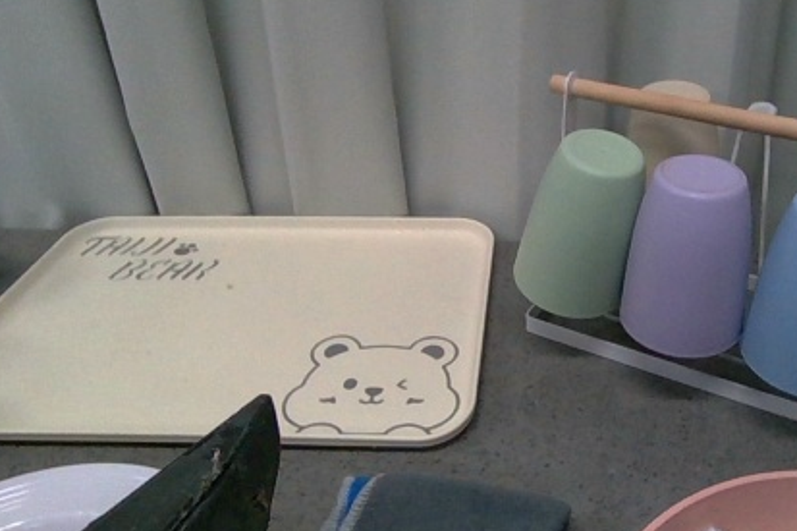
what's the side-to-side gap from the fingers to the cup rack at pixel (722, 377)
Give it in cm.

right by 12.7

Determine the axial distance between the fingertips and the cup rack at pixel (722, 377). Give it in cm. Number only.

31.8

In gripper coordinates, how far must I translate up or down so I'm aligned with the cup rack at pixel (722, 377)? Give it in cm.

down by 26.0

